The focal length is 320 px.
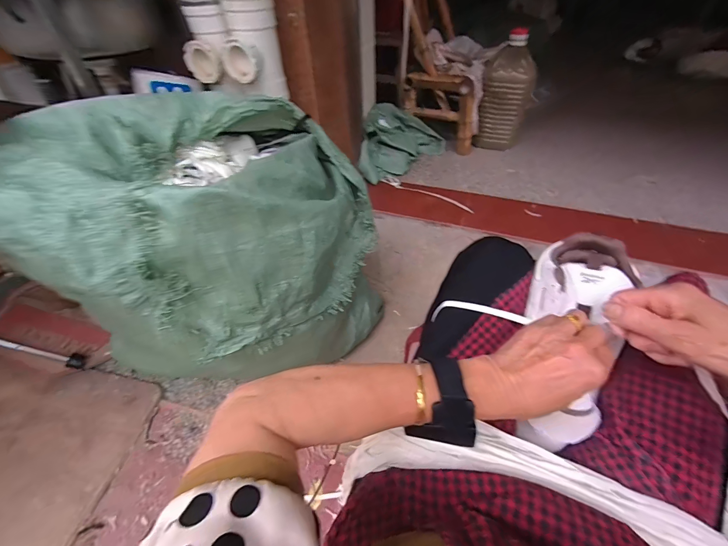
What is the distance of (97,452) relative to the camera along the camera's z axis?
0.726m

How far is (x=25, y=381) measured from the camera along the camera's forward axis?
0.839 metres

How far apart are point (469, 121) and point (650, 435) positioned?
3.945 ft

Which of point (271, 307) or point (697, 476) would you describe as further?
point (271, 307)

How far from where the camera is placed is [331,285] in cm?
68.4

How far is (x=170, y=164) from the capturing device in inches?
22.75

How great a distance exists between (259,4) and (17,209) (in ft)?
2.161

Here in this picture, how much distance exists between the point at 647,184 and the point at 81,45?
1.631 m

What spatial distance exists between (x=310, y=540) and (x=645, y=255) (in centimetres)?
126.3

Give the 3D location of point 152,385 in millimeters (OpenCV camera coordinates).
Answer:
(-536, 285, 814)

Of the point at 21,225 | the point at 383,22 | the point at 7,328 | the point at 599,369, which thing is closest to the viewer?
the point at 599,369

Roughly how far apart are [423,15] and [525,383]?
4.766 feet

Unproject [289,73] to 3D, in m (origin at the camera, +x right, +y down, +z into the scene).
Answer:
(-0.200, -0.535, 0.859)

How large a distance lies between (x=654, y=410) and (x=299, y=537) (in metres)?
0.370

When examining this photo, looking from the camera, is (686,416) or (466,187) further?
(466,187)

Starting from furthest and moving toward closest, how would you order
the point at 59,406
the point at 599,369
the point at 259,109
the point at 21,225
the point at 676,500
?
the point at 59,406 → the point at 259,109 → the point at 21,225 → the point at 676,500 → the point at 599,369

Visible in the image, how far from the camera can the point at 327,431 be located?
0.816 feet

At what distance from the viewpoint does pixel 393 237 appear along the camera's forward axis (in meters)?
1.060

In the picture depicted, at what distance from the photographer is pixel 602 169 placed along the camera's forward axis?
3.855 ft

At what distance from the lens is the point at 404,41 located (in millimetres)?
1172

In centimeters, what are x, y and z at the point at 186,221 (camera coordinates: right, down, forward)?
(-24.6, -7.1, 44.3)

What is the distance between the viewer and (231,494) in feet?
0.582

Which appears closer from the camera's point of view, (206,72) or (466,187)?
(206,72)
